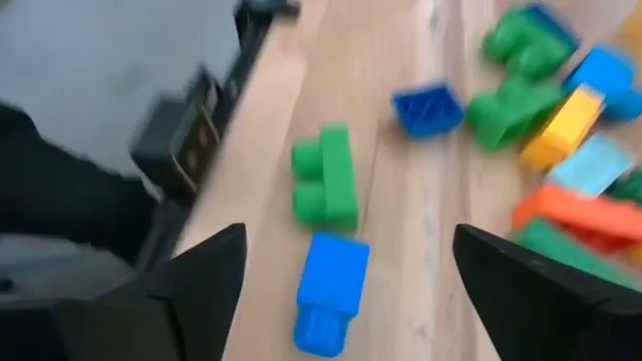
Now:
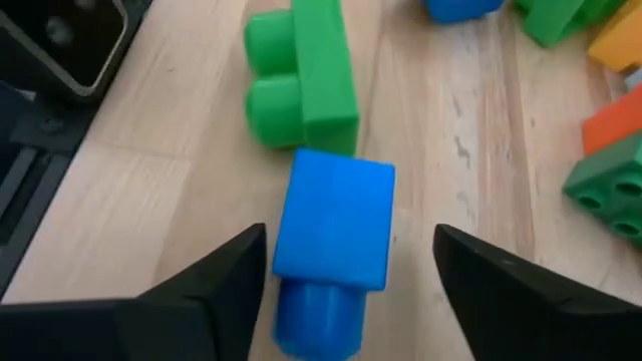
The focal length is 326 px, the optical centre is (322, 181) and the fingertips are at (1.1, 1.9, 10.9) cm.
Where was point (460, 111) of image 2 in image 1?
[428, 201]
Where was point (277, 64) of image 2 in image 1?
[311, 174]
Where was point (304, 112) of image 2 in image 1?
[326, 206]
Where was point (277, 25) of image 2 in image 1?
[312, 151]
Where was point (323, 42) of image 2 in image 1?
[338, 165]
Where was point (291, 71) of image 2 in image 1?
[319, 177]
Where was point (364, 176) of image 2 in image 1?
[351, 251]
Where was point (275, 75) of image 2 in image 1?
[310, 180]
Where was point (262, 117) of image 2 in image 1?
[302, 208]
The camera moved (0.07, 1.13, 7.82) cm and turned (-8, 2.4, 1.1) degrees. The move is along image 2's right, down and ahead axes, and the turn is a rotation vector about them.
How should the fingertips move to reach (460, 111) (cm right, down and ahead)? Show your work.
Same point in image 1: (428, 201)
Lens distortion: small
With the camera's turn undone = (428, 201) rotated by (8, -2.4, -1.1) degrees = (413, 154)
Parallax in x = 413 − 460 = -47 px
Pixels from centre = 413 − 322 = 91 px
Depth = (focal length × move right − pixels from centre × move ahead) ÷ parallax = (326 × 0.07 − 91 × 7.82) ÷ (-47) = (22.82 − 711.62) ÷ (-47) = -688.8 ÷ (-47) = 14.7 cm
Right of the camera = (x − centre x) × depth ÷ focal length = (460 − 322) × 14.7 ÷ 326 = 6.2 cm
Down from the camera = (y − centre y) × depth ÷ focal length = (111 − 181) × 14.7 ÷ 326 = -3.2 cm
Offset = (right, down, depth) − fingertips = (6.2, -3.2, 14.7) − (1.1, 1.9, 10.9) = (5.1, -5.1, 3.8) cm
Would closing now pinch that exact spot? no
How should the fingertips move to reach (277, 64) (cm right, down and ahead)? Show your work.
Same point in image 1: (311, 174)
Lens distortion: small
With the camera's turn undone = (311, 174) rotated by (8, -2.4, -1.1) degrees = (296, 128)
Parallax in y = 128 − 64 = 64 px
Pixels from centre = 128 − 181 = -53 px
Depth = (focal length × move down − pixels from centre × move ahead) ÷ parallax = (326 × 1.13 − (-53) × 7.82) ÷ 64 = (368.38 − (-414.46)) ÷ 64 = 782.84 ÷ 64 = 12.2 cm
Right of the camera = (x − centre x) × depth ÷ focal length = (277 − 322) × 12.2 ÷ 326 = -1.7 cm
Down from the camera = (y − centre y) × depth ÷ focal length = (64 − 181) × 12.2 ÷ 326 = -4.4 cm
Offset = (right, down, depth) − fingertips = (-1.7, -4.4, 12.2) − (1.1, 1.9, 10.9) = (-2.8, -6.3, 1.3) cm
Would closing now pinch that exact spot? no
